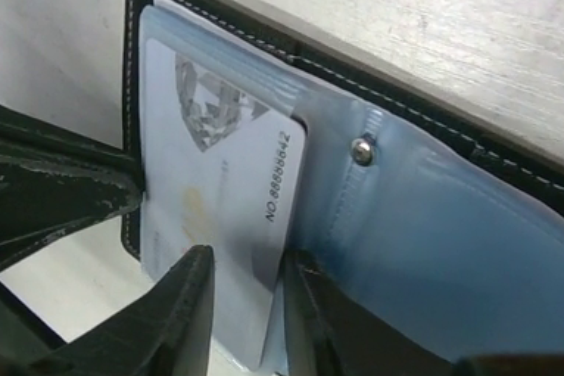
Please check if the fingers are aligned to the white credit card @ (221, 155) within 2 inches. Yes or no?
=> yes
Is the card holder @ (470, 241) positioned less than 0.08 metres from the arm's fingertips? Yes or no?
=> yes
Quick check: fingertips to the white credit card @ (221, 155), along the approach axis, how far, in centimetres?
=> I'd say 1.7 centimetres.
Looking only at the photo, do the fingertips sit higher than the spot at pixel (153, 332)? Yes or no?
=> Yes.
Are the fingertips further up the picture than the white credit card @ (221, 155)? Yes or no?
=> No.
